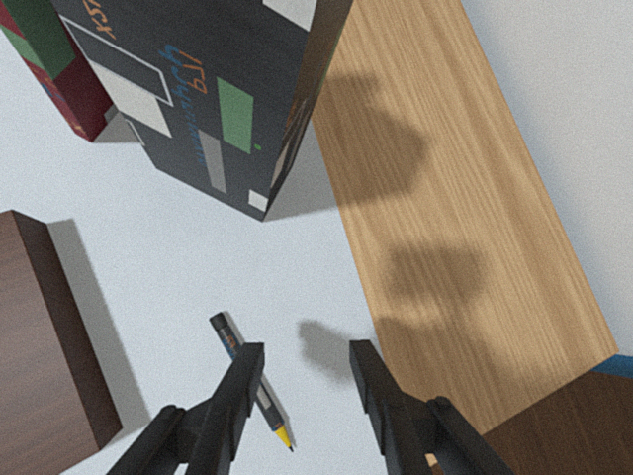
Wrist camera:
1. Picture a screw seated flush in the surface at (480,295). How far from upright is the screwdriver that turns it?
0°
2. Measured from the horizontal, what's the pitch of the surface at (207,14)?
90°
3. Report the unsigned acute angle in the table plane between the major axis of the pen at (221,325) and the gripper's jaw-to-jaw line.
59°
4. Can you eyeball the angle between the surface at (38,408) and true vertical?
90°
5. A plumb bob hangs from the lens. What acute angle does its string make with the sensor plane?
71°
